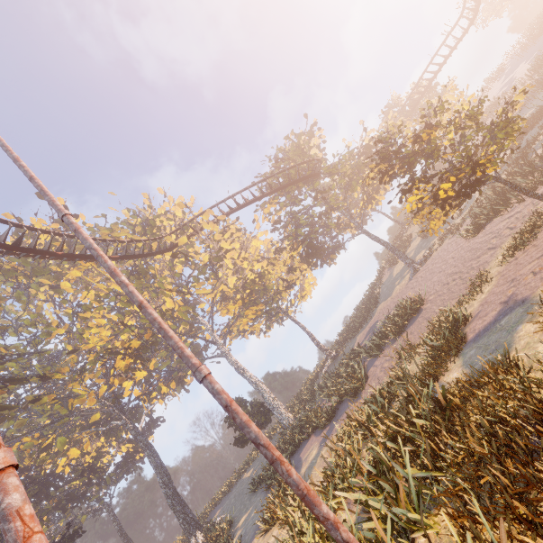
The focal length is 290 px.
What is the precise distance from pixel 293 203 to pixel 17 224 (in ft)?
75.0

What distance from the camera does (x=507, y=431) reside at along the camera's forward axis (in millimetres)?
4507

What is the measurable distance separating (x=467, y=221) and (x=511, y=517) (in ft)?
78.9

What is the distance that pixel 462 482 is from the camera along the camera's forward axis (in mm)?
4389

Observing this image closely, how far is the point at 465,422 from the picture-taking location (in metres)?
5.31

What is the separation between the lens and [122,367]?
28082 mm

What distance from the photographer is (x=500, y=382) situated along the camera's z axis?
562cm

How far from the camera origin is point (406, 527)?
475cm

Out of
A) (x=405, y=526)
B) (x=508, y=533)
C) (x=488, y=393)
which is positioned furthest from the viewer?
(x=488, y=393)

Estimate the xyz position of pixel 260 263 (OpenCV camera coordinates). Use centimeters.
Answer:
(-133, -96, 3405)

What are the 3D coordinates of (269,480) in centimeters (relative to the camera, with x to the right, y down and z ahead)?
(-16, 1501, 2054)

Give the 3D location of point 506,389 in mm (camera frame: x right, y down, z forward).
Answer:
(4439, 2232, 5528)

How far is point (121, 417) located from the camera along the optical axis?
2999 cm

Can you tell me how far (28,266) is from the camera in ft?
101

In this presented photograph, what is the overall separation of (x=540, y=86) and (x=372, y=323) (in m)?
26.8

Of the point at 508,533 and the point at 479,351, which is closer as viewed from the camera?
the point at 508,533

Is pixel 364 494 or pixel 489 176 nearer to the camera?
pixel 364 494

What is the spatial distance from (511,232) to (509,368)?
38.6ft

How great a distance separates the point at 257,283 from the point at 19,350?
22.8 meters

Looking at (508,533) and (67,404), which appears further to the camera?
(67,404)

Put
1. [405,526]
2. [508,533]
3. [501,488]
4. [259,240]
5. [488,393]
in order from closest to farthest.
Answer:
[508,533] → [501,488] → [405,526] → [488,393] → [259,240]

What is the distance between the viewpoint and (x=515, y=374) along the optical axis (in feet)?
19.0

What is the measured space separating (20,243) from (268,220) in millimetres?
23255
